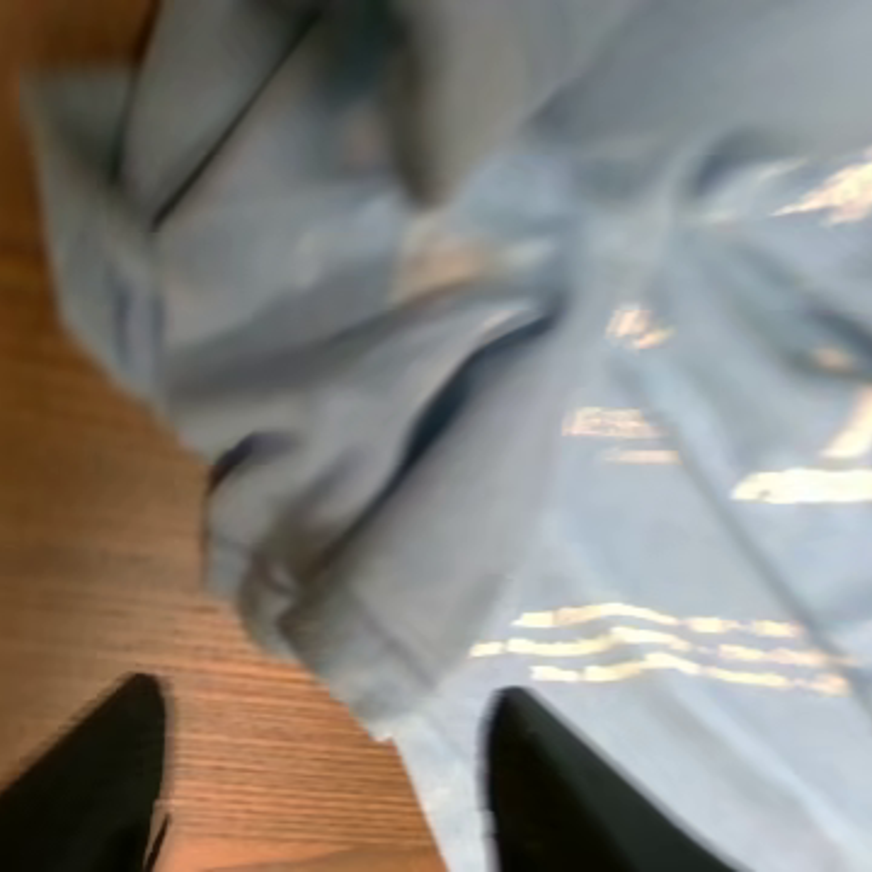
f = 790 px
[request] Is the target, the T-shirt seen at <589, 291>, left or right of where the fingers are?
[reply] right
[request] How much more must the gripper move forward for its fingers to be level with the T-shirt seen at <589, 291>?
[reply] 4.0 in
